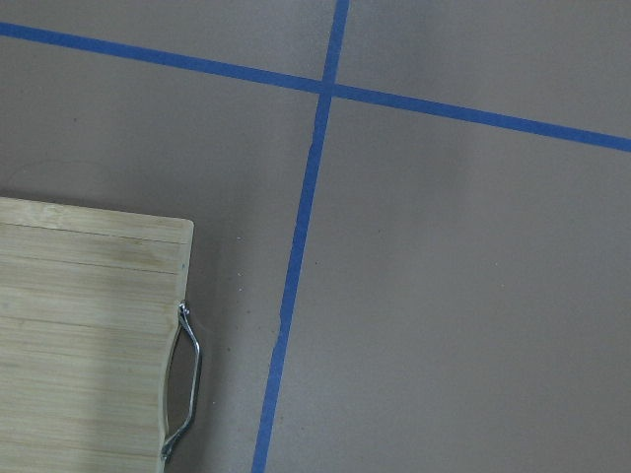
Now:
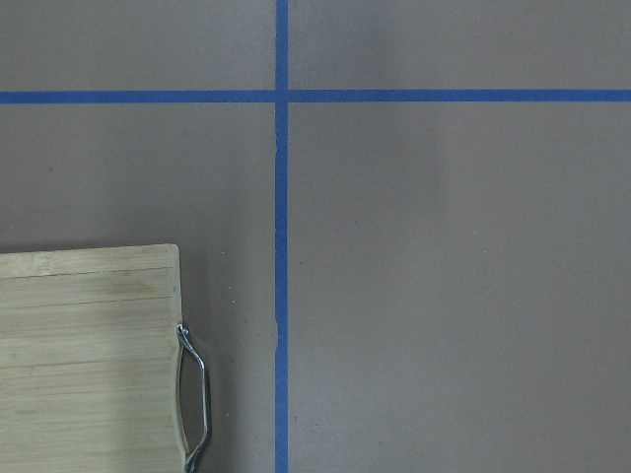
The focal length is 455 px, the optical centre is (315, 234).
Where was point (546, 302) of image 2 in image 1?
[553, 345]
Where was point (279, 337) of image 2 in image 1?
[280, 334]
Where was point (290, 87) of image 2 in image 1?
[337, 81]
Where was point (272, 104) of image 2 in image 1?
[316, 96]
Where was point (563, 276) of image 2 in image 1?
[575, 323]
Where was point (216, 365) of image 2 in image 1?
[211, 351]
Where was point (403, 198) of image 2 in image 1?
[431, 216]
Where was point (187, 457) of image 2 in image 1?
[166, 439]
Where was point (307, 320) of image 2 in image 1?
[311, 322]
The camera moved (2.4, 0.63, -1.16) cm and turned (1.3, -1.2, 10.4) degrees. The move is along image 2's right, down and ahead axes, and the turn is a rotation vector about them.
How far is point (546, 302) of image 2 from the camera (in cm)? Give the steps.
In image 1: (553, 345)
Lens distortion: small
Corrected for the turn = (553, 345) rotated by (-1.3, 1.2, -10.4) degrees = (584, 311)
Shift in x = 584 - 546 = 38 px
Pixels from centre = 584 - 315 = 269 px
Depth = (focal length · move right - pixels from centre · move ahead) / shift = (455 · 2.4 - 269 · (-1.16)) / 38 = (1092 - (-312.04)) / 38 = 1404.04 / 38 = 36.9 cm
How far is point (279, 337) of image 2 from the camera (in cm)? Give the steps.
In image 1: (280, 334)
Lens distortion: small
Corrected for the turn = (280, 334) rotated by (-1.3, 1.2, -10.4) degrees = (309, 349)
Shift in x = 309 - 279 = 30 px
Pixels from centre = 309 - 315 = -6 px
Depth = (focal length · move right - pixels from centre · move ahead) / shift = (455 · 2.4 - (-6) · (-1.16)) / 30 = (1092 - 6.96) / 30 = 1085.04 / 30 = 36.2 cm
